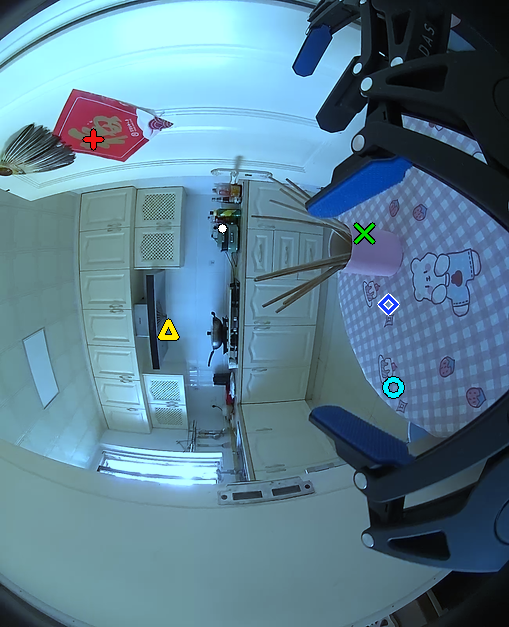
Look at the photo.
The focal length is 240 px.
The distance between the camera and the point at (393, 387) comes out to 34.0 cm.
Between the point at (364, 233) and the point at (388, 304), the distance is 13.8 cm.
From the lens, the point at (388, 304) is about 37.0 cm away.
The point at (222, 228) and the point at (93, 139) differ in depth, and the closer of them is the point at (93, 139).
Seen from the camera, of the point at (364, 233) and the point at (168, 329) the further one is the point at (168, 329).
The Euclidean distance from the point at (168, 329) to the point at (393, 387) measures 240.4 cm.
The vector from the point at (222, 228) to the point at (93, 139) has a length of 149.8 cm.
